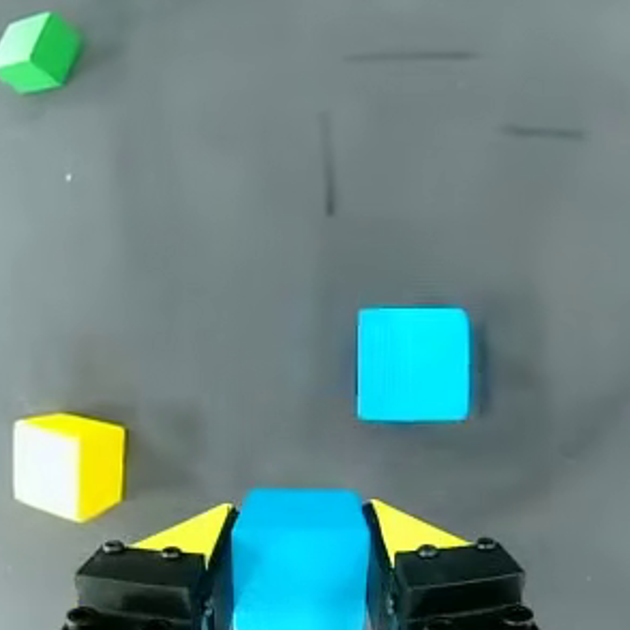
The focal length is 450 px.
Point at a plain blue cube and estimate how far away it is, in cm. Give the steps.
Pixel: (414, 348)
Edge pixels: (413, 307), (413, 421)
Size in pixels = 421 - 307 = 114 px
Real size: about 3.0 cm
Depth = focal length * real size / size in pixels = 450 * 3.0 / 114 = 11.8 cm
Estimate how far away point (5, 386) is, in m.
0.164
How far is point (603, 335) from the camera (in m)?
0.137
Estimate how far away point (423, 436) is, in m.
0.143
